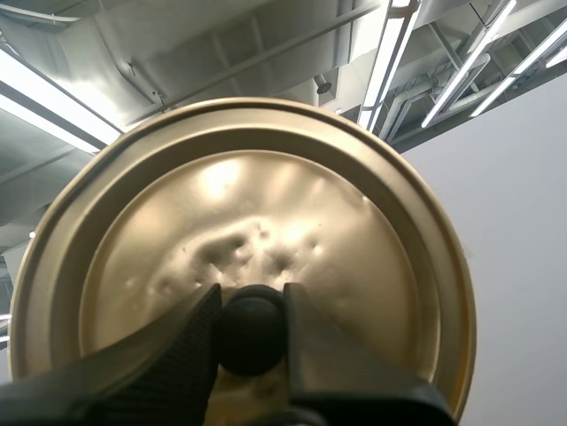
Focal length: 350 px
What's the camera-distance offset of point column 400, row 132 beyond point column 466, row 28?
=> 174 cm
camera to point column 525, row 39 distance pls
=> 351 cm
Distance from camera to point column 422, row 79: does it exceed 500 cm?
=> no
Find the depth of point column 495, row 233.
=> 77 cm
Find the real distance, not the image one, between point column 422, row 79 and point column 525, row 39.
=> 107 cm
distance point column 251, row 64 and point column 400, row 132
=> 313 cm
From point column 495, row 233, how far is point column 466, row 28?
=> 289 cm
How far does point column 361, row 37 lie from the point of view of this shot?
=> 216 cm
